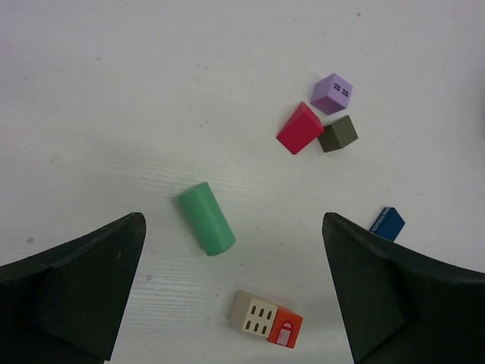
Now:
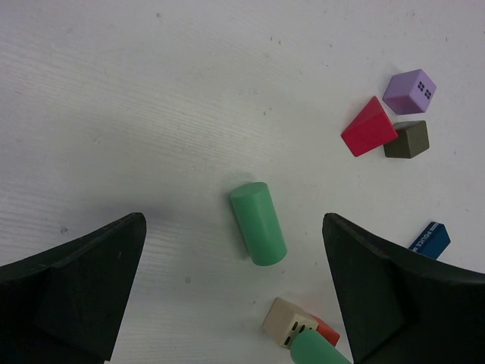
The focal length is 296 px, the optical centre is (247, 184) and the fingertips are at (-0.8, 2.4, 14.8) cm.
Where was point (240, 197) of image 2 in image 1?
[187, 198]
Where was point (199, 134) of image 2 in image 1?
[144, 148]
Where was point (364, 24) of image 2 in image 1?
[281, 45]
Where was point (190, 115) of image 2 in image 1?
[134, 134]
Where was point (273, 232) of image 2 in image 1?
[221, 225]
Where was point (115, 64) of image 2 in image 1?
[65, 99]
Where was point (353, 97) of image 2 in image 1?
[282, 104]
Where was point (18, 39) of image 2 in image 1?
out of view
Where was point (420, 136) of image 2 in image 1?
[347, 129]
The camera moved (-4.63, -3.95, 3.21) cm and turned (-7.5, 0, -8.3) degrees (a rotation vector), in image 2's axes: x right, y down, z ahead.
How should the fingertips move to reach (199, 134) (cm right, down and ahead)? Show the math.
Same point in image 1: (144, 148)
Lens distortion: small
Corrected for the turn = (144, 148) rotated by (7.5, 0, 8.3) degrees = (150, 93)
Parallax in x = 150 - 199 = -49 px
Pixels from centre = 150 - 247 = -97 px
Depth = (focal length * move right - pixels from centre * move ahead) / parallax = (296 * (-4.63) - (-97) * 3.21) / (-49) = (-1370.48 - (-311.37)) / (-49) = -1059.11 / (-49) = 21.6 cm
Right of the camera = (x - centre x) * depth / focal length = (199 - 247) * 21.6 / 296 = -3.5 cm
Down from the camera = (y - centre y) * depth / focal length = (134 - 184) * 21.6 / 296 = -3.6 cm
From the fingertips = (right, down, depth) - fingertips = (-3.5, -3.6, 21.6) - (-0.8, 2.4, 14.8) = (-2.7, -6.0, 6.8) cm
Between the fingers? no
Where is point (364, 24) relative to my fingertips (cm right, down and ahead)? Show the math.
Same point in image 1: (281, 45)
Lens distortion: small
Corrected for the turn = (281, 45) rotated by (7.5, 0, 8.3) degrees = (308, 2)
Parallax in x = 308 - 364 = -56 px
Pixels from centre = 308 - 247 = 61 px
Depth = (focal length * move right - pixels from centre * move ahead) / parallax = (296 * (-4.63) - 61 * 3.21) / (-56) = (-1370.48 - 195.81) / (-56) = -1566.29 / (-56) = 28.0 cm
Right of the camera ≈ 11.3 cm
Down from the camera ≈ -15.3 cm
From the fingertips = (right, down, depth) - fingertips = (11.3, -15.3, 28.0) - (-0.8, 2.4, 14.8) = (12.1, -17.7, 13.2) cm
Between the fingers? no
